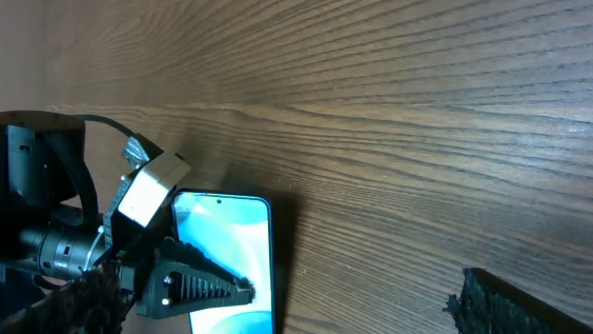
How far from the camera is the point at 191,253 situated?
10.34 inches

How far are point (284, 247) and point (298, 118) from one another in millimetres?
109

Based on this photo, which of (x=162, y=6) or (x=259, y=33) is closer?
(x=259, y=33)

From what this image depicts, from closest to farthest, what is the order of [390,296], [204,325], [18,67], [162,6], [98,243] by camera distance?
[390,296], [98,243], [204,325], [162,6], [18,67]

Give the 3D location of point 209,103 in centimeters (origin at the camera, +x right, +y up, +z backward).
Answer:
(-9.2, 6.7, -35.9)

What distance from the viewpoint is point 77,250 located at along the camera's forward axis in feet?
0.837

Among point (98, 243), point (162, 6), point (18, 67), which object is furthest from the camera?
point (18, 67)

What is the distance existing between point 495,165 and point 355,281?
12.2 centimetres

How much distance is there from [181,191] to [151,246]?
0.146 feet

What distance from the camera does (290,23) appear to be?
285mm

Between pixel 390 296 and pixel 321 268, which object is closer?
pixel 390 296

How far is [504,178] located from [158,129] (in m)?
0.383

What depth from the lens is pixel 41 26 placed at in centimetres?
76.9

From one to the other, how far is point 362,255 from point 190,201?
133 mm

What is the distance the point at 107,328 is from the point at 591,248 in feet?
0.670

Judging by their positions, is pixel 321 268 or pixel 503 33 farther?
pixel 321 268

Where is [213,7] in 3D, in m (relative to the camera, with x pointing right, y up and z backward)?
(-0.087, 0.167, -0.354)

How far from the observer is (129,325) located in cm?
49.2

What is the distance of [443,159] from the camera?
20.7cm

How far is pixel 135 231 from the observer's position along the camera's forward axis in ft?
0.808

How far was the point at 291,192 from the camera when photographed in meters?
0.286

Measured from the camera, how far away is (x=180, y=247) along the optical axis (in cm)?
26.2

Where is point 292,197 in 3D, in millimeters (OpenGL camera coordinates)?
(-3, -25, -285)
